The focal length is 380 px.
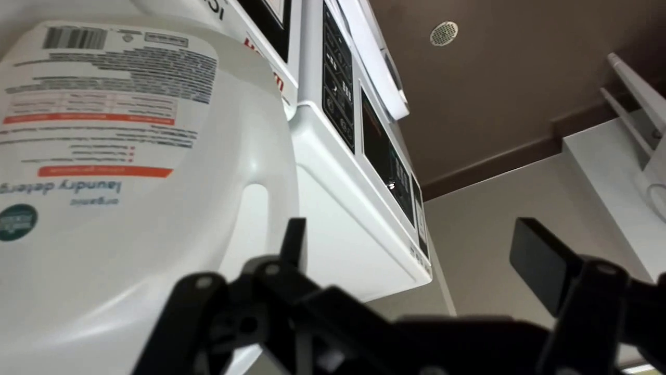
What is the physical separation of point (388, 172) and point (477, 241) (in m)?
2.132

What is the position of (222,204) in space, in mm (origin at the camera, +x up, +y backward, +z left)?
(-9, -216, 64)

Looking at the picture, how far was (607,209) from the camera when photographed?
220.3cm

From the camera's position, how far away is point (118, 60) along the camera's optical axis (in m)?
0.223

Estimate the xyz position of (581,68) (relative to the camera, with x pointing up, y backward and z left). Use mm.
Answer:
(663, -2118, -1361)

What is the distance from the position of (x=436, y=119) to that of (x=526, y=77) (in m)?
0.528

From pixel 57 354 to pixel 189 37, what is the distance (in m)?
0.194

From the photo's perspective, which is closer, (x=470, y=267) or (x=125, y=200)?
(x=125, y=200)

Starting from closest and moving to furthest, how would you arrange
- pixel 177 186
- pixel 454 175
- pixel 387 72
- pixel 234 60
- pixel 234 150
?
1. pixel 177 186
2. pixel 234 150
3. pixel 234 60
4. pixel 387 72
5. pixel 454 175

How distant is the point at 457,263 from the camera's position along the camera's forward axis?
2627mm

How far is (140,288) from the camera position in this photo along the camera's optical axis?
17.5 cm

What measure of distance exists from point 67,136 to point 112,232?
2.23 inches

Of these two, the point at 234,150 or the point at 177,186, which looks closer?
the point at 177,186

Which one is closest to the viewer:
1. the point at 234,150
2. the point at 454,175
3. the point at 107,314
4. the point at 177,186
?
the point at 107,314

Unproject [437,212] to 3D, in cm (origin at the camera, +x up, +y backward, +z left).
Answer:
(-18.4, -286.5, -76.6)

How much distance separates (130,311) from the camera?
172 millimetres

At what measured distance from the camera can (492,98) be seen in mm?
2235

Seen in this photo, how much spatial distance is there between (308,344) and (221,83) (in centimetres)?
19.8

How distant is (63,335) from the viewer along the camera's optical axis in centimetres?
15.8

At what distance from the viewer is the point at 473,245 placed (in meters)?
2.623

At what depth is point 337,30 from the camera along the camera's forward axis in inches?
22.45

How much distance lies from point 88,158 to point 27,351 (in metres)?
0.087
